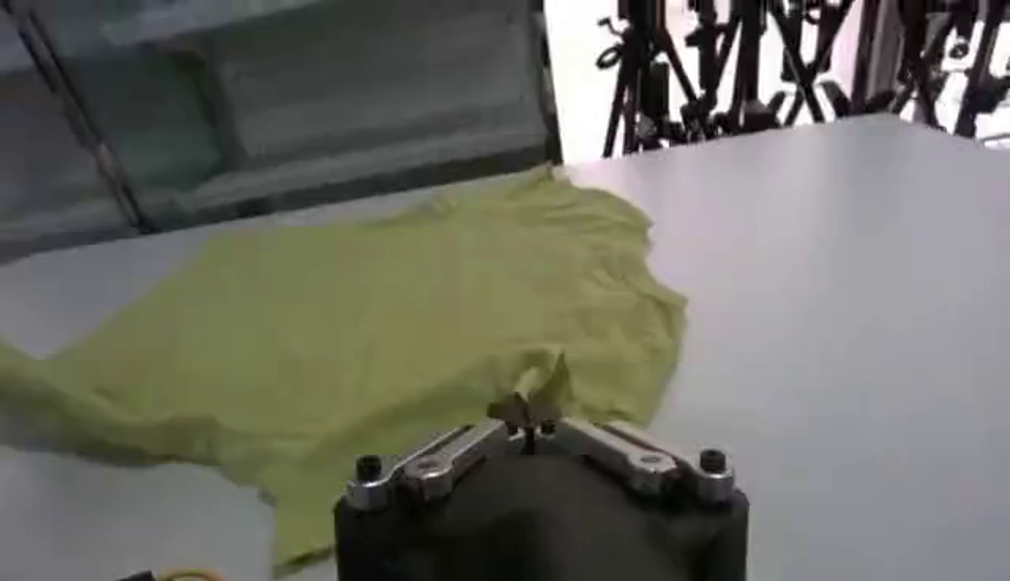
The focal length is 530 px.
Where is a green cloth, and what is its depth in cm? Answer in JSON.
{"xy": [332, 341], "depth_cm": 38.4}
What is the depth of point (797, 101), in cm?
135.7
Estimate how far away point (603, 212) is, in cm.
49.5
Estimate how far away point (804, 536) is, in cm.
19.9
